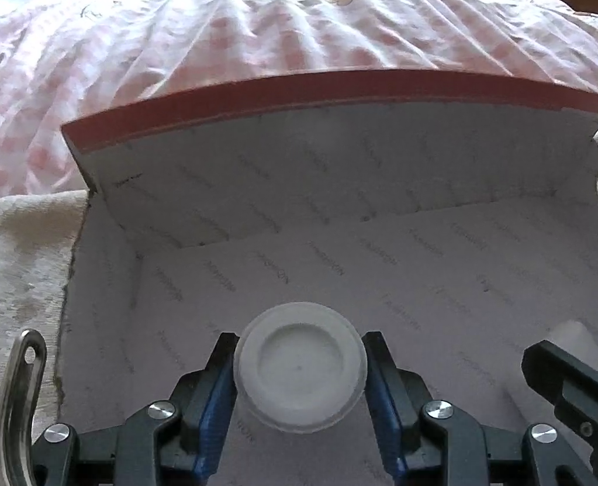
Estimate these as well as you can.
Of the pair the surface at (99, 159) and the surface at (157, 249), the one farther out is the surface at (157, 249).
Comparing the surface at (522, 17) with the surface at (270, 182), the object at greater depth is the surface at (522, 17).
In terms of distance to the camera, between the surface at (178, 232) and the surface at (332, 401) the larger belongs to the surface at (178, 232).
